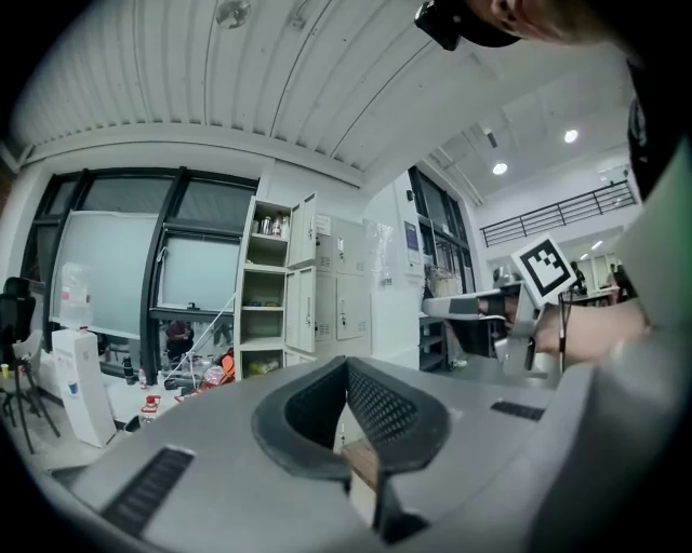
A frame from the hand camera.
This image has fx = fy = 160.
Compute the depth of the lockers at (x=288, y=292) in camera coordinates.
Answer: Around 93.3cm.
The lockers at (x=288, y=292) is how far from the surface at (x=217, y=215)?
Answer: My estimate is 140.0cm.
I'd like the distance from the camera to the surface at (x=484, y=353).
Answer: 16.8cm from the camera.
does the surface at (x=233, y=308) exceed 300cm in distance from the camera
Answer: no
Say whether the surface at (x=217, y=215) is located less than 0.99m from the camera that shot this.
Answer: no
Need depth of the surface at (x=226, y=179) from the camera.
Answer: 148.5cm, roughly.
